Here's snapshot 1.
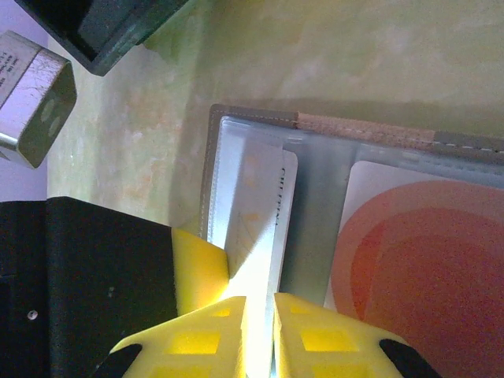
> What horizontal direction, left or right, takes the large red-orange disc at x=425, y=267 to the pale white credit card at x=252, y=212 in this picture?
left
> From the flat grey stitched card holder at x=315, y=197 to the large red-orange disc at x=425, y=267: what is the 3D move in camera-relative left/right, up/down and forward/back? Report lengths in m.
right by 0.023 metres, down by 0.017 metres and back by 0.028 metres
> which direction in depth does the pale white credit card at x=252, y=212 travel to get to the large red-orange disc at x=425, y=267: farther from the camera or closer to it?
closer
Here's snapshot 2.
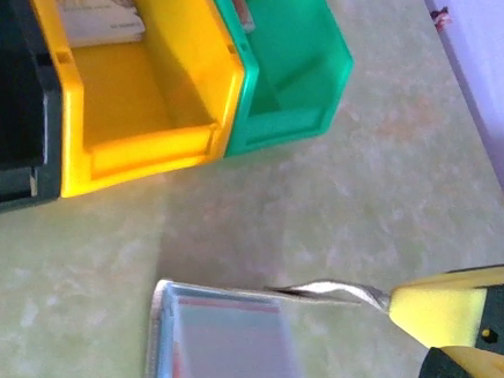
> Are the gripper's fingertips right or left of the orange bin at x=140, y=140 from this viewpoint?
right
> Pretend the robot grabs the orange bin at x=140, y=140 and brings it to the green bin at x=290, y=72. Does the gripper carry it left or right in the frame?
right
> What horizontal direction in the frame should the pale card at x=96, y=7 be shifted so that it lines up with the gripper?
right
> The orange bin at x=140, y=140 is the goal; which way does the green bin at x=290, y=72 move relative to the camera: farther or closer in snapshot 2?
closer
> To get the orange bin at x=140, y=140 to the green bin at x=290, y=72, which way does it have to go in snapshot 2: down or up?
up
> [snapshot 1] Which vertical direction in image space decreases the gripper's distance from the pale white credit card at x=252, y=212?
up
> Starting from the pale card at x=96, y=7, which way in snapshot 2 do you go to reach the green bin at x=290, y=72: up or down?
down
